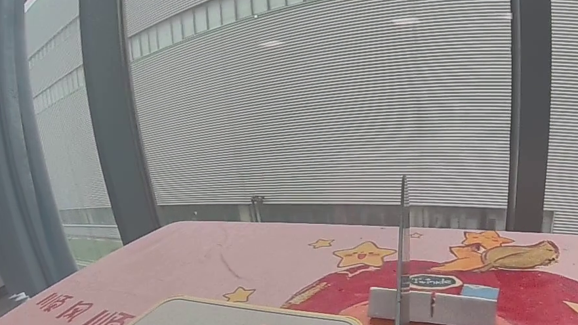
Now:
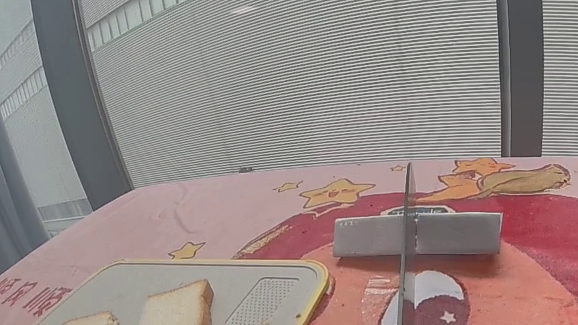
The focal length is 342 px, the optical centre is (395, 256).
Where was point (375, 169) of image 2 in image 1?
[394, 231]
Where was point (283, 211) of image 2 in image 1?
[320, 268]
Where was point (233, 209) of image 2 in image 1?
[274, 259]
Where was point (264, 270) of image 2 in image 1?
[311, 321]
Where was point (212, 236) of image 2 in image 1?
[259, 283]
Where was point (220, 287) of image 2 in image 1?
out of view
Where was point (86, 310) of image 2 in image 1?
out of view
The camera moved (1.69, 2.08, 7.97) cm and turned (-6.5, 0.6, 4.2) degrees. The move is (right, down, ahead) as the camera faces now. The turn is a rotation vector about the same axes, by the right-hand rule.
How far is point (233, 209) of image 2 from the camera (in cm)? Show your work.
In image 1: (274, 259)
Lens distortion: too large to triangulate
Depth ≈ 38.6 cm
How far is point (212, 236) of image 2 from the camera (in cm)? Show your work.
In image 1: (259, 283)
Lens distortion: too large to triangulate
Depth ≈ 32.3 cm
